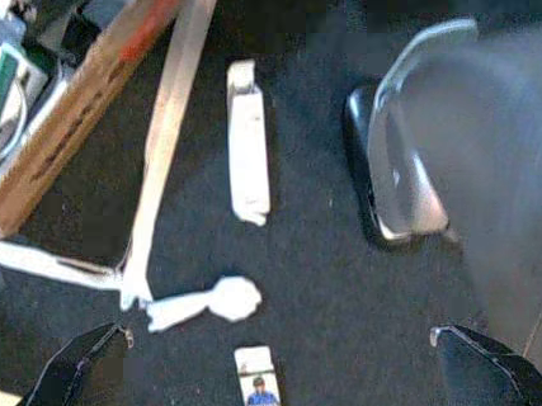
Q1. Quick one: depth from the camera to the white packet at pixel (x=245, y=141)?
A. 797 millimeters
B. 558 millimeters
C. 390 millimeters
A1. B.

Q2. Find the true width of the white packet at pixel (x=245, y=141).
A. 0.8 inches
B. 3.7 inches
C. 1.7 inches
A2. C.

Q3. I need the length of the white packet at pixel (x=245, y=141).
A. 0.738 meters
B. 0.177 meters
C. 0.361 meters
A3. B.

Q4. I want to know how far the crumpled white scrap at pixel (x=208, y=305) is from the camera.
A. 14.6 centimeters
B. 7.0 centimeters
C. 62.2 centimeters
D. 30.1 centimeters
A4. C.

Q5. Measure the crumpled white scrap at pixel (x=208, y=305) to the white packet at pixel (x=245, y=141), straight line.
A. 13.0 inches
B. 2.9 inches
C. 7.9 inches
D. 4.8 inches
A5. C.

